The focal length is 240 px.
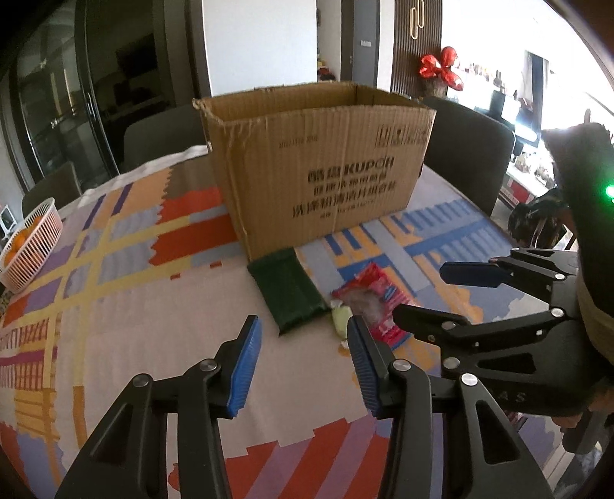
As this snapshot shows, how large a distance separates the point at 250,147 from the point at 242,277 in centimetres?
13.2

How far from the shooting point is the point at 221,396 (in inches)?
2.54

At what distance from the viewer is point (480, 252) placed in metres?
0.254

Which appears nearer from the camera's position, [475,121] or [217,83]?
[475,121]

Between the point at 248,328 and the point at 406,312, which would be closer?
the point at 248,328

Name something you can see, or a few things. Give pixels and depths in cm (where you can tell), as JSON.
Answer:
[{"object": "basket", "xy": [34, 245]}, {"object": "patterned tablecloth", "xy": [114, 268], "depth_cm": 24.7}]

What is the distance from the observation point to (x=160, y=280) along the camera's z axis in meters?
0.235

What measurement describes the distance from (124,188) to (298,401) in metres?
0.552

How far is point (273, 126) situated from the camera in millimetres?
148

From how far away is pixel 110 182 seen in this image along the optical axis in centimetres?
45.2

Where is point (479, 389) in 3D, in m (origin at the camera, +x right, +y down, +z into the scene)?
(0.060, 0.044, 0.055)

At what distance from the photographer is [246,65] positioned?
35.29 inches

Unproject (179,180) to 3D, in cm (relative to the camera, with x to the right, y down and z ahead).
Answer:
(-24.2, -15.7, 39.4)

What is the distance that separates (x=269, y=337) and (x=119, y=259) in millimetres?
249

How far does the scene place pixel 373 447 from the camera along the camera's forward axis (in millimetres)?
129

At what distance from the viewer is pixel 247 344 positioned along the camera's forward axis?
0.093 m

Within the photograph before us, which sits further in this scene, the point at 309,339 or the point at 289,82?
the point at 289,82

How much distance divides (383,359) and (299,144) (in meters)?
0.158
